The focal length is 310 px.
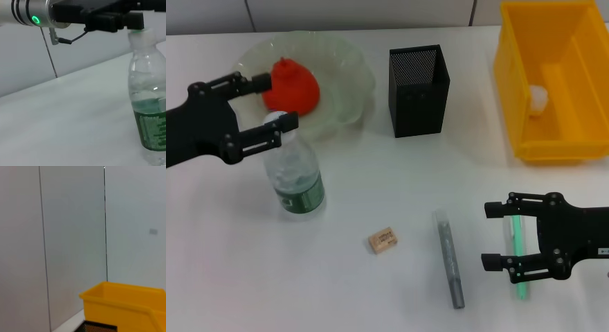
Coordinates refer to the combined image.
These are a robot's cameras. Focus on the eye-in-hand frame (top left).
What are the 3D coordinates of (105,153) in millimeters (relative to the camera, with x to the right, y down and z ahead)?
(33, 106, 469)

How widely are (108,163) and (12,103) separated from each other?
41.2cm

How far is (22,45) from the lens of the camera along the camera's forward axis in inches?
33.73

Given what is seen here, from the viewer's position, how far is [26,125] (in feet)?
2.104

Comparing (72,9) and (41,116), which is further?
(41,116)

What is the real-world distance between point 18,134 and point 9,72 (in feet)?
0.974

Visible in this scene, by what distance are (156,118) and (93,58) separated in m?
0.561

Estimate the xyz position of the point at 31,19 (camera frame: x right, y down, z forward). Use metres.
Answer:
(-0.079, -0.097, 0.482)

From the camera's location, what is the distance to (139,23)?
358 millimetres

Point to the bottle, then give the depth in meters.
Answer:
(158, 114), 0.371 meters

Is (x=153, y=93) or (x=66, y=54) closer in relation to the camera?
(x=153, y=93)

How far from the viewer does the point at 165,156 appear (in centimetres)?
39.0

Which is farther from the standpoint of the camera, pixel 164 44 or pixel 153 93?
pixel 164 44

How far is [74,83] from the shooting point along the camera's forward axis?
81.4 centimetres

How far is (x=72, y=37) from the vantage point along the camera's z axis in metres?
0.886

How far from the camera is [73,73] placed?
2.949 ft

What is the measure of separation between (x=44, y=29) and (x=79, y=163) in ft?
1.597

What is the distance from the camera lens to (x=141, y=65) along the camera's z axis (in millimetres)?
376
